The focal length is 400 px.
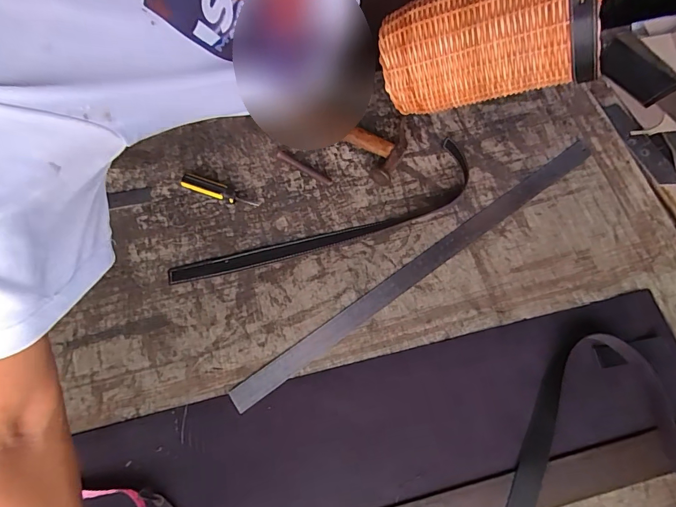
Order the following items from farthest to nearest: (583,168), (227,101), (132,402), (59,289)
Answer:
(583,168) → (132,402) → (227,101) → (59,289)

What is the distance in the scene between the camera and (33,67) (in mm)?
194

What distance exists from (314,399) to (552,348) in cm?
30.5

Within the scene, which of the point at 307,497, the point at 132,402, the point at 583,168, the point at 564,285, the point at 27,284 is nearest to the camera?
the point at 27,284

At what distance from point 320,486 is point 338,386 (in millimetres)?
111

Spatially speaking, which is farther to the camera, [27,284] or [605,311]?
[605,311]

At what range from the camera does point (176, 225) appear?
574 mm

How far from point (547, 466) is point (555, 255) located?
271 millimetres

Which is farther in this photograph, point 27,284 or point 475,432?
point 475,432

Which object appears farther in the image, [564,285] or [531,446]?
[564,285]

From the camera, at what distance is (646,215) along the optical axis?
1.933ft

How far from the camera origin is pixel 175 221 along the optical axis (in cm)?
57.7

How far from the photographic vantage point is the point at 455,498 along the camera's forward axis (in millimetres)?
451

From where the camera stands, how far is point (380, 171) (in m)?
0.580

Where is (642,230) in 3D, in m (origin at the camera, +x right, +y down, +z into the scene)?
(0.444, -0.033, 0.581)

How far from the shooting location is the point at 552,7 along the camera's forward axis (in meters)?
0.436

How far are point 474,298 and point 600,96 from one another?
18.14 inches

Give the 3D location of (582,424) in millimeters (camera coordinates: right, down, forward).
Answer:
(285, 199, 464)

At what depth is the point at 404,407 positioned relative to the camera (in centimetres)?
48.1

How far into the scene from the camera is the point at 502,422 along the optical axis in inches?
18.68

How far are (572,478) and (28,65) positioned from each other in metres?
0.609

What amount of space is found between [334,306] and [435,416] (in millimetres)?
181

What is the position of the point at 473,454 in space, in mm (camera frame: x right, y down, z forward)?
(156, 232, 457)
